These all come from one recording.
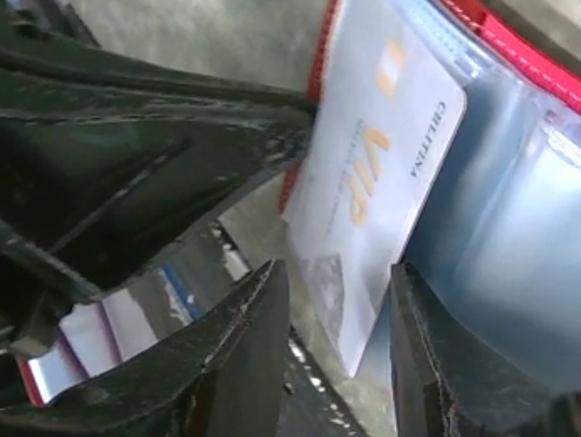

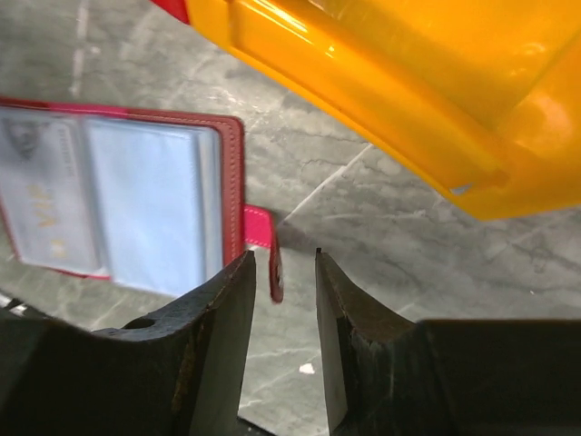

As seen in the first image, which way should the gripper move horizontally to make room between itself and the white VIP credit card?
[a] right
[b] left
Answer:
[b] left
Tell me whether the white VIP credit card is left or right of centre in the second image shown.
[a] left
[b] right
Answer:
[a] left
